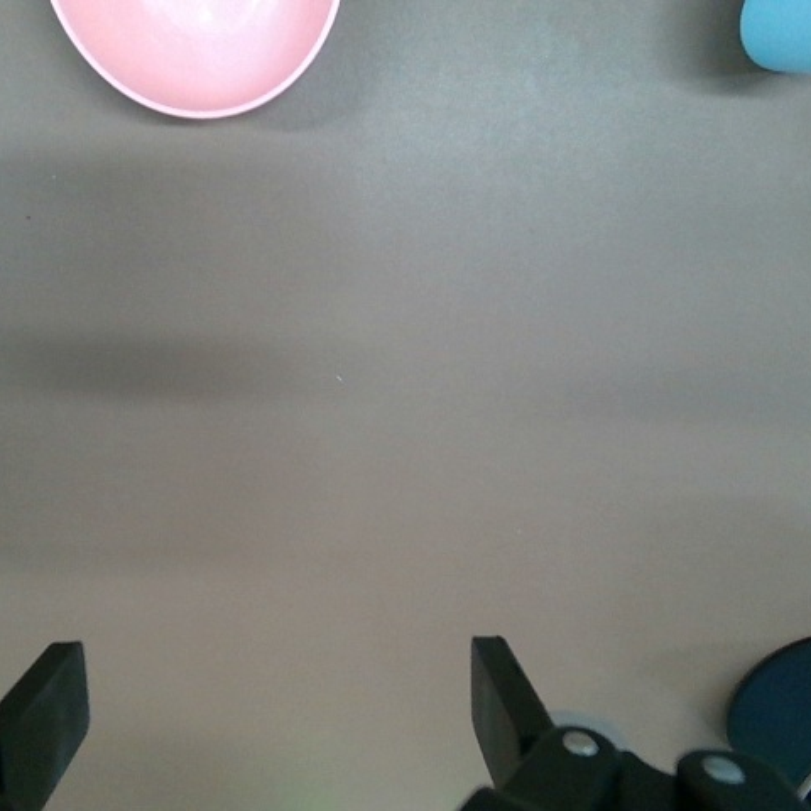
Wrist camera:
Input: Relative to my gripper, is the pink bowl at column 183, row 58 on the left or the right?
Output: left
Input: How far are the pincers' tips from the light-blue cup at column 788, row 34?
Output: 37.1 cm
Input: Compute the distance along the gripper's forward axis from the finger tips to the pink bowl at column 183, row 58.
Output: 19.4 cm
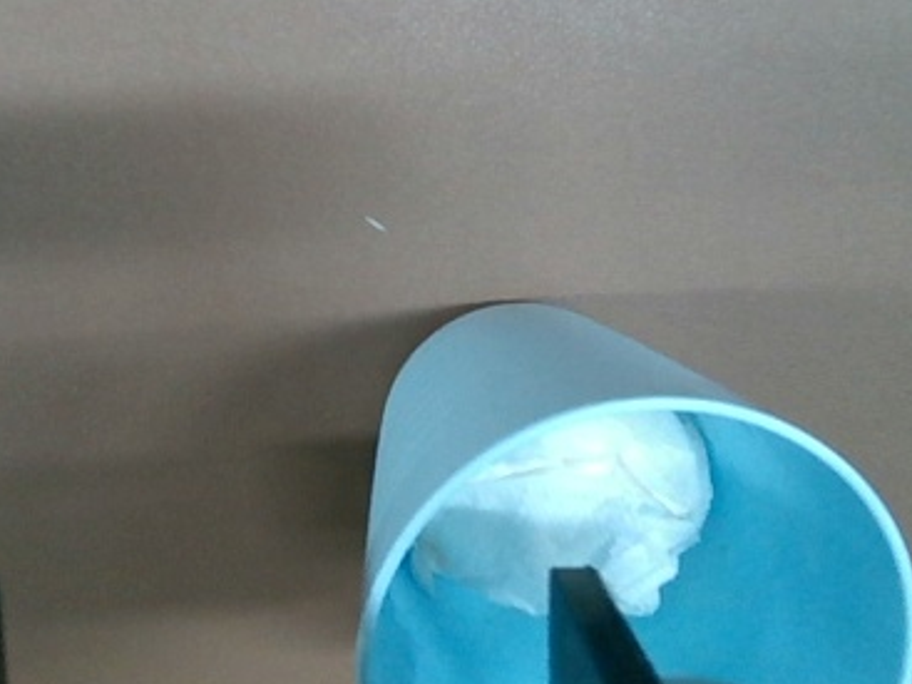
Input: Relative to my gripper, is the light-blue cup at column 791, row 605 on the left or the right?
Output: right
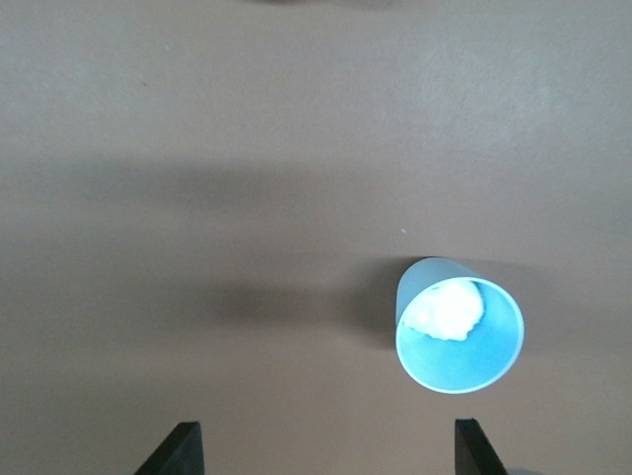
Input: Relative to my gripper, is the light-blue cup at column 448, row 366 on the left or the right?
Output: right
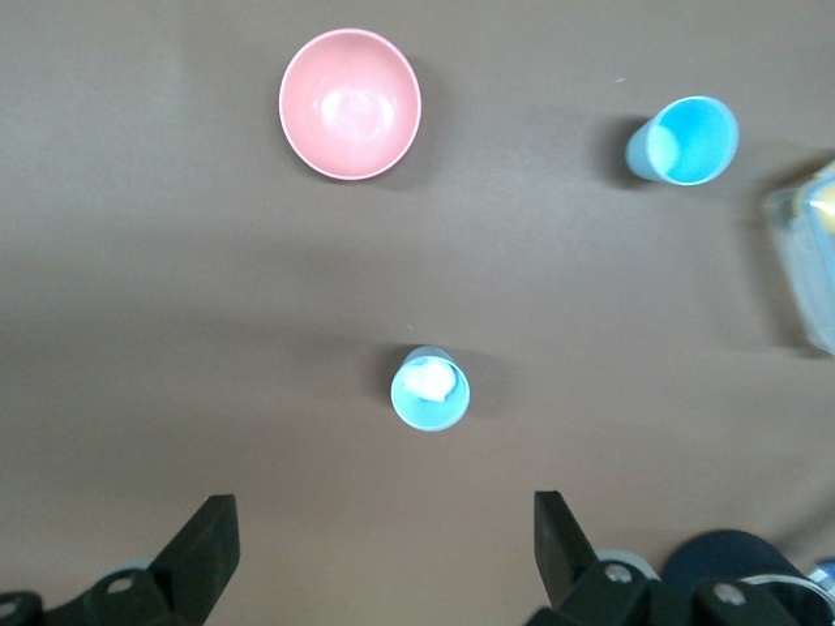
Input: Relative to my gripper, is the pink bowl at column 349, row 97 on the left or the right?
Output: left
